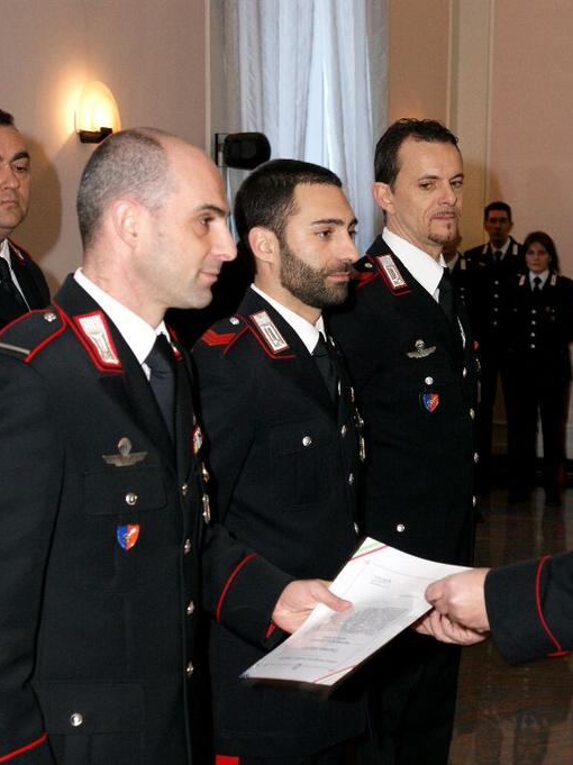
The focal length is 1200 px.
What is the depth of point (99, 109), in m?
5.10
